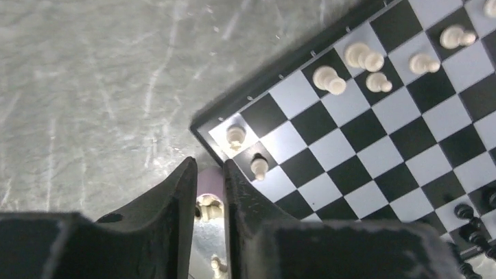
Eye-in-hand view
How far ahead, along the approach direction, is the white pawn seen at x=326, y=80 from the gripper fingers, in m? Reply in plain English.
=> To be level with the white pawn seen at x=326, y=80, the gripper must still advance 0.087 m.
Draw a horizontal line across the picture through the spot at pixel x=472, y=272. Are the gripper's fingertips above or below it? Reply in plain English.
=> The gripper's fingertips appear above the spot at pixel x=472, y=272 in the picture.
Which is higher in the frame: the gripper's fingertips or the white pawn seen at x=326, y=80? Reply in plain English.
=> The white pawn seen at x=326, y=80 is higher in the frame.
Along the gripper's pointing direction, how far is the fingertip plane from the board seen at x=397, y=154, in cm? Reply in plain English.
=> The approach depth from the fingertips to the board seen at x=397, y=154 is about 7.0 cm.
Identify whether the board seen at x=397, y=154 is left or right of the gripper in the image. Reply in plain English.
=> Relative to the end effector, the board seen at x=397, y=154 falls on the right.
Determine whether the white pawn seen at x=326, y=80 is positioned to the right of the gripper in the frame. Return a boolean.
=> true
